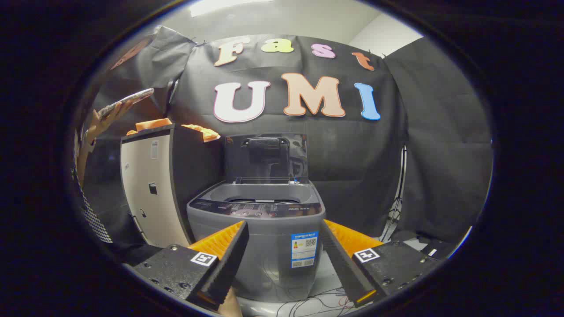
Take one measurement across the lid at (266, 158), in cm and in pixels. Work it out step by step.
True size: about 34.0 cm
Edge pixels: (224, 158), (307, 158)
Size in pixels = 307 - 224 = 83 px
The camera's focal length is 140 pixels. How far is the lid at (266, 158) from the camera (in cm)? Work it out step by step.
Depth = focal length * true size / size in pixels = 140 * 34.0 / 83 = 57.3 cm
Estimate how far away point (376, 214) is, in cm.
73.8
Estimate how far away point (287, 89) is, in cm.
61.0
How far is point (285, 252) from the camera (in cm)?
25.8
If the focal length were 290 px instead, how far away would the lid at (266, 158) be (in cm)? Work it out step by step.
Depth = focal length * true size / size in pixels = 290 * 34.0 / 83 = 118.8 cm
